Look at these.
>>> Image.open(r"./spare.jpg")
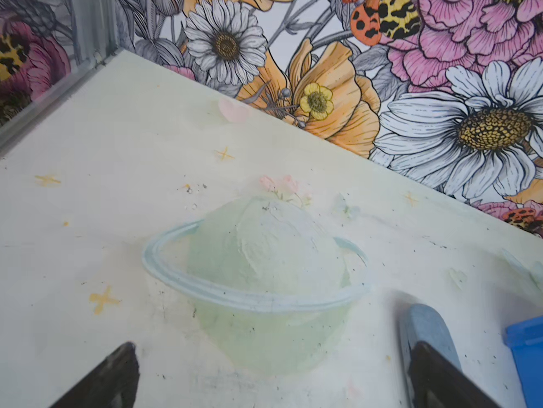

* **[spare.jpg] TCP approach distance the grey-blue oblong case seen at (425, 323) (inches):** 6.1
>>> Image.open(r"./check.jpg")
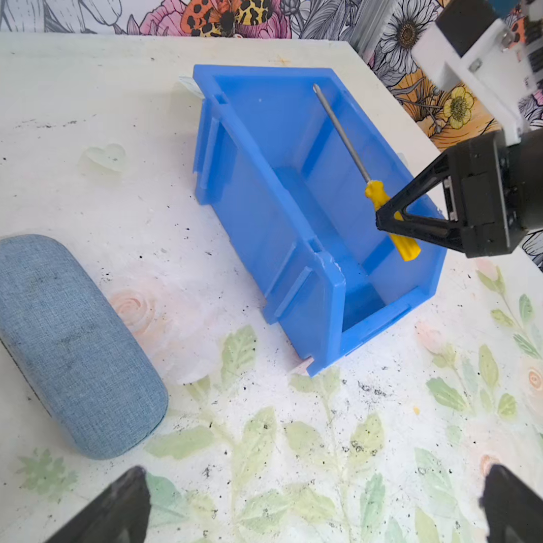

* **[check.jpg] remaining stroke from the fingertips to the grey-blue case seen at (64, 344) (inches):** 4.6
